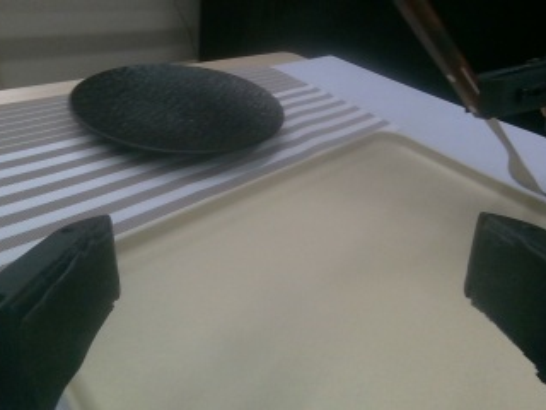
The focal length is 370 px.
I want to know how far pixel (130, 122) is from the camera.
=> 344 mm.
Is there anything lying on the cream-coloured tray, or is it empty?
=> The part of the tray that's in view looks empty.
How far is the fork at pixel (519, 168) from where the picture was taken?
=> 418 mm.
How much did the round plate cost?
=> The photo doesn't show a price, so I can't tell what the plate cost.
Please report the distance between the lens and pixel (2, 204).
=> 244 mm.
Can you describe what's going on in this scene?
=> A pale cream tray fills the foreground, with a dark, speckled round plate behind it on a grey-and-white striped mat. At the upper right, a dark gripper appears to be holding a utensil with a brown handle over the white surface and the tray's edge. Two dark gripper fingers frame the view at the left and right.
